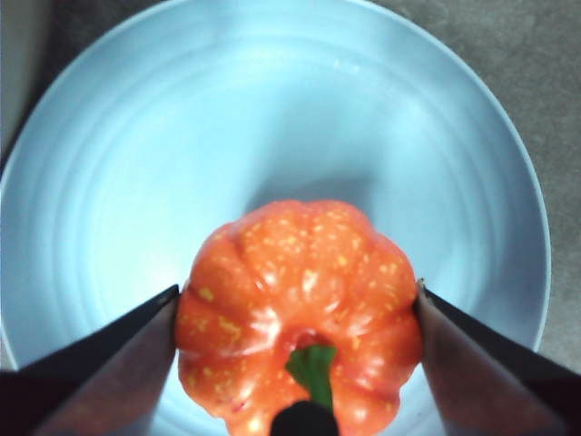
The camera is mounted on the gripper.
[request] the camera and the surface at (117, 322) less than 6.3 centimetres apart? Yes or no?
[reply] no
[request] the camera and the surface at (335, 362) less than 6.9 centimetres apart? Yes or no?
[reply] no
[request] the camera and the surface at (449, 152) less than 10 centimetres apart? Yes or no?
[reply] no
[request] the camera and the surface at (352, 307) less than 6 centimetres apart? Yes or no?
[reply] no
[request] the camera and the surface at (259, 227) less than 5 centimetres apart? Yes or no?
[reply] no
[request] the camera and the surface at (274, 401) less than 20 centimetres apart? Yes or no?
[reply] yes
